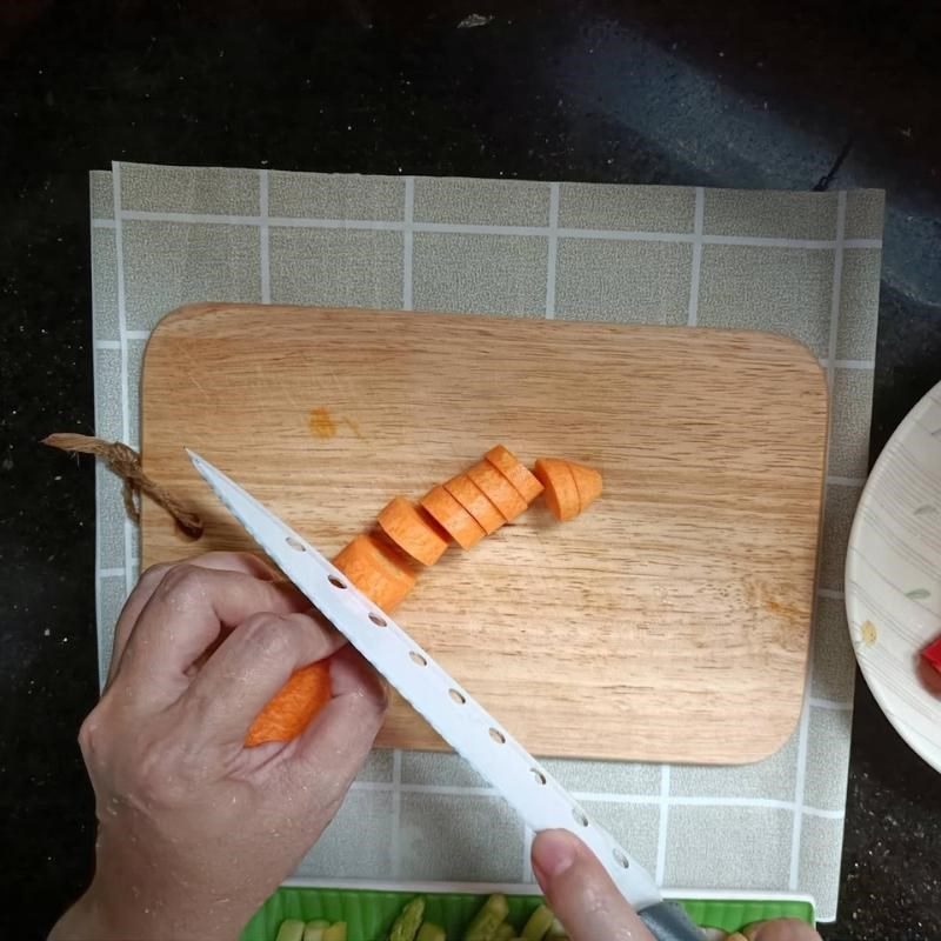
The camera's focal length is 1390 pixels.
Do you know how wide the white grid placemat at pixel column 549, row 281 is?
A) 31.4 inches
B) 16.9 inches
B) 16.9 inches

